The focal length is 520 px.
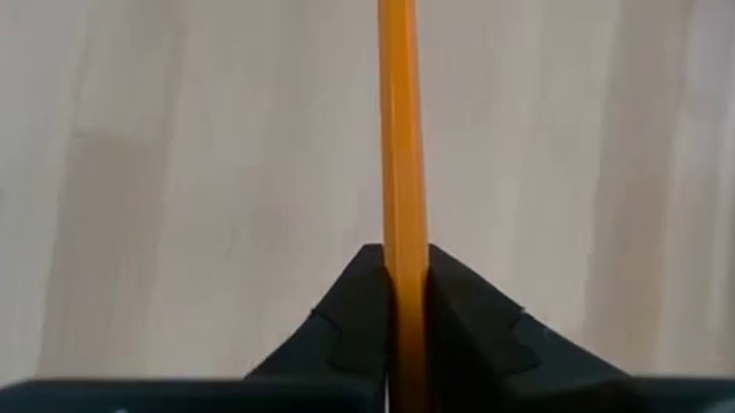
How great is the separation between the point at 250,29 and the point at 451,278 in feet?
0.688

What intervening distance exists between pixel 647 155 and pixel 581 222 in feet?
0.197

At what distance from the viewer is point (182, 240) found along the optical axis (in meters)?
0.252

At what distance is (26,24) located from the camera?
23.3cm

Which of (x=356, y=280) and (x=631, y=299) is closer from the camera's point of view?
(x=356, y=280)

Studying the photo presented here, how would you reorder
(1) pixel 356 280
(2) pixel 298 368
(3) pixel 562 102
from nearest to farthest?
1. (2) pixel 298 368
2. (1) pixel 356 280
3. (3) pixel 562 102

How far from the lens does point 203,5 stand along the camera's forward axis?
252 millimetres

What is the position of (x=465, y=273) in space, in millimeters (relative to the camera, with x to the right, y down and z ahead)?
(17, 12, 92)

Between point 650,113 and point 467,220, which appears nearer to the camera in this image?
point 467,220

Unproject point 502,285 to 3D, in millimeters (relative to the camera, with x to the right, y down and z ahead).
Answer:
(74, 43, 294)

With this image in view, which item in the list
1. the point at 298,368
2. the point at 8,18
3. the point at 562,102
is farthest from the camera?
the point at 562,102

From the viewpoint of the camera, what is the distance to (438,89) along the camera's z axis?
283mm

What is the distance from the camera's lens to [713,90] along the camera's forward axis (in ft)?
1.072

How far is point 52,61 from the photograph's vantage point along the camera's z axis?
0.236 m

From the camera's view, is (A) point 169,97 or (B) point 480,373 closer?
(B) point 480,373

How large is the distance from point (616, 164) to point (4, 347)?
0.334 meters

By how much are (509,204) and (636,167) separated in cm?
8.5

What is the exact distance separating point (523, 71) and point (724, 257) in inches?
6.78

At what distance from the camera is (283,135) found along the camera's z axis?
263 millimetres

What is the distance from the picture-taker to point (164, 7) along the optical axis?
0.248 m

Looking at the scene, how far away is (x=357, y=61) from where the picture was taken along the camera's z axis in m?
0.272

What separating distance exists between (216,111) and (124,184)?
0.184 ft

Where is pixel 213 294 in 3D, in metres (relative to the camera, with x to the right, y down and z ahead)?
(-0.076, 0.043, 0.256)
